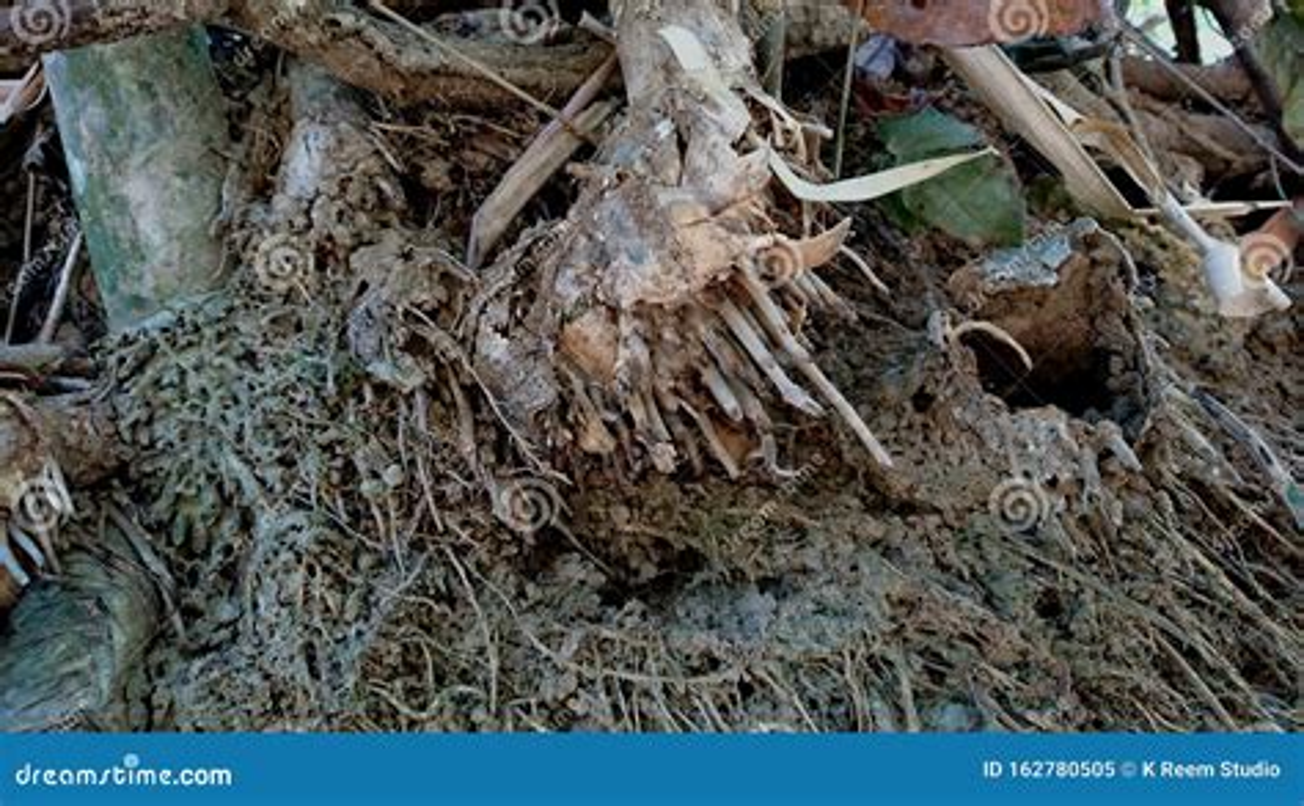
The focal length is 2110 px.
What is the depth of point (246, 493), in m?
0.934
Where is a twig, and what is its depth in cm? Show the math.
Position in the image: (61, 292)
Endpoints: (42, 342), (81, 235)
Apparent span = sqrt((81 - 42)**2 + (342 - 235)**2) = 114 px
Real span ~ 5.8 cm
Depth = focal length * real span / apparent span = 2110 * 5.8 / 114 = 107.4 cm
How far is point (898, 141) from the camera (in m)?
1.034
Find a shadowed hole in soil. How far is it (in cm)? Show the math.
Position in the image: (1044, 378)
Endpoints: (964, 342), (1112, 394)
Apparent span = sqrt((1112 - 964)**2 + (394 - 342)**2) = 157 px
Real span ~ 7.5 cm
Depth = focal length * real span / apparent span = 2110 * 7.5 / 157 = 100.8 cm
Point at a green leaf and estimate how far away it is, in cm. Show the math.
Position in the image: (958, 188)
Endpoints: (889, 119), (1022, 240)
Apparent span = sqrt((1022 - 889)**2 + (240 - 119)**2) = 180 px
Real span ~ 8.6 cm
Depth = focal length * real span / apparent span = 2110 * 8.6 / 180 = 100.8 cm
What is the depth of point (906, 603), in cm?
90.4
